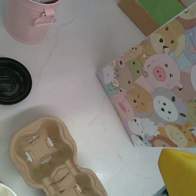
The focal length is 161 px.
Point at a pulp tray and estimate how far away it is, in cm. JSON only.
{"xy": [55, 159], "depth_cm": 29.8}
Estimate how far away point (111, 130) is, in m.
0.38
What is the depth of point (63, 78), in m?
0.36
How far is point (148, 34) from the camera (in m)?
0.53
